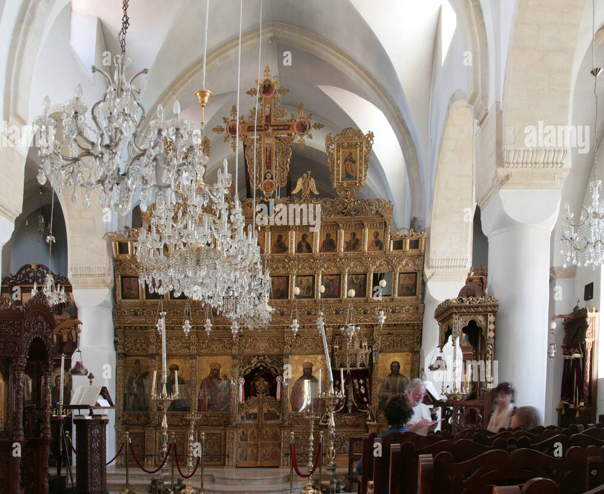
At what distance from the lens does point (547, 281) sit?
24.6ft

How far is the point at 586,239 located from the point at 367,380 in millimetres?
6191

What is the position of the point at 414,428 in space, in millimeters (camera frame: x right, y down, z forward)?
(925, 1494, 5925)

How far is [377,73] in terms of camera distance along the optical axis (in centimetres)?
1348

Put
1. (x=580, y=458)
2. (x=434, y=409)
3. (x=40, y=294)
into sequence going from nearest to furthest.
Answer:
(x=580, y=458), (x=40, y=294), (x=434, y=409)

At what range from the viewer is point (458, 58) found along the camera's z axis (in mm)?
9992

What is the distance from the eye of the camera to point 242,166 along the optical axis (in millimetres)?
20304

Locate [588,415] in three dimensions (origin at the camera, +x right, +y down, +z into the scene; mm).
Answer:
(4999, 2944, 12615)

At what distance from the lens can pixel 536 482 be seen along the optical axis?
5.01 ft

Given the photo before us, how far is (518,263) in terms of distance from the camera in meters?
7.57

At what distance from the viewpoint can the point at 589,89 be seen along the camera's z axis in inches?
469

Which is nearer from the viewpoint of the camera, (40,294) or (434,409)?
(40,294)

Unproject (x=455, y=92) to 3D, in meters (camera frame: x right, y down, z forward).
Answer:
(2.17, -2.19, 10.18)

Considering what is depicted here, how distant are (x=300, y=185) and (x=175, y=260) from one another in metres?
5.17

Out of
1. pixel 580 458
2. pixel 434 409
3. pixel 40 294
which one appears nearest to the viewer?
pixel 580 458

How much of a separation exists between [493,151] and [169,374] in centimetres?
870

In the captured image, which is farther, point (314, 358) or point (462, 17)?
point (314, 358)

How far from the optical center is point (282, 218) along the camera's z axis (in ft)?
43.9

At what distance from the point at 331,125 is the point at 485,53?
930 cm

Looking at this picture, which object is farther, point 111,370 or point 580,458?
point 111,370

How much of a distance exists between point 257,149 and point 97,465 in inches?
261

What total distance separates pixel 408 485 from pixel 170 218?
4.73 metres

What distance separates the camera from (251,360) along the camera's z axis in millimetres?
13987
